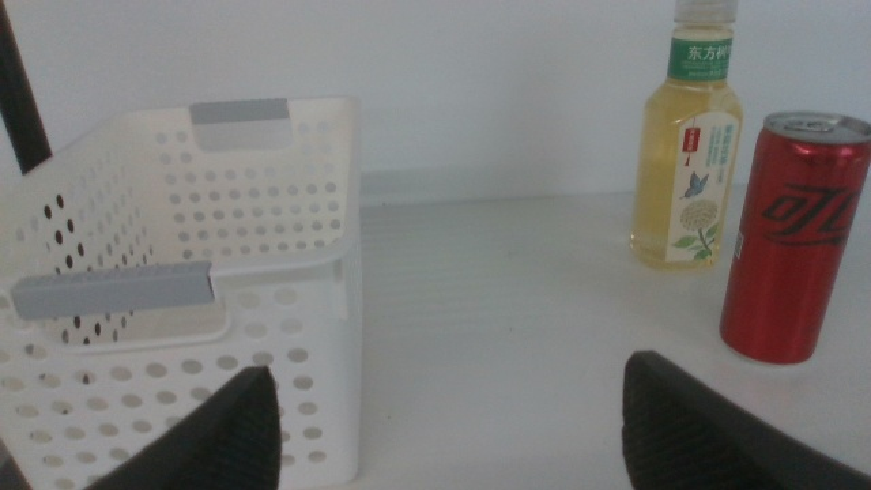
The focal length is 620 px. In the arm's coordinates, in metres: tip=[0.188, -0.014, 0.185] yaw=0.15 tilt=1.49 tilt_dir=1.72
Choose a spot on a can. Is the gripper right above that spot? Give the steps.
Can: at (792, 234)
Going straight down, the gripper lands: below the image
Offset right in the image ≈ 0.187 m
Offset up in the image ≈ 0.209 m
Image right, in the arm's axes = (cos(yaw), sin(yaw)) = (cos(0.15), sin(0.15)) = (0.989, 0.149)
Image up, in the arm's axes = (-sin(yaw), cos(yaw)) = (-0.149, 0.989)
Move = offset right × image right + offset up × image up = 0.187 × (0.989, 0.149) + 0.209 × (-0.149, 0.989) = (0.154, 0.235) m
Goal = tip + move = (0.188, -0.014) + (0.154, 0.235) = (0.342, 0.221) m
Length of the move = √(0.154² + 0.235²) = 0.281 m
Lined up (within 0.02 m)? 0.281 ≥ 0.02, so no
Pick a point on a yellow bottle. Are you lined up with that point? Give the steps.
Yellow bottle: at (694, 150)
Going straight down, the gripper lands: below the image
Offset right in the image ≈ 0.180 m
Offset up in the image ≈ 0.332 m
Image right, in the arm's axes = (cos(yaw), sin(yaw)) = (cos(0.15), sin(0.15)) = (0.989, 0.149)
Image up, in the arm's axes = (-sin(yaw), cos(yaw)) = (-0.149, 0.989)
Move = offset right × image right + offset up × image up = 0.180 × (0.989, 0.149) + 0.332 × (-0.149, 0.989) = (0.129, 0.355) m
Goal = tip + move = (0.188, -0.014) + (0.129, 0.355) = (0.317, 0.341) m
Length of the move = √(0.129² + 0.355²) = 0.378 m
Lined up (within 0.02 m)? 0.378 ≥ 0.02, so no
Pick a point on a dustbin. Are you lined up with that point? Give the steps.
Dustbin: at (272, 233)
Going straight down, the gripper lands: below the image
Offset right in the image ≈ -0.137 m
Offset up in the image ≈ 0.354 m
Image right, in the arm's axes = (cos(yaw), sin(yaw)) = (cos(0.15), sin(0.15)) = (0.989, 0.149)
Image up, in the arm's axes = (-sin(yaw), cos(yaw)) = (-0.149, 0.989)
Move = offset right × image right + offset up × image up = -0.137 × (0.989, 0.149) + 0.354 × (-0.149, 0.989) = (-0.188, 0.330) m
Goal = tip + move = (0.188, -0.014) + (-0.188, 0.330) = (0.000, 0.316) m
Length of the move = √((-0.188)² + 0.330²) = 0.380 m
Lined up (within 0.02 m)? 0.380 ≥ 0.02, so no
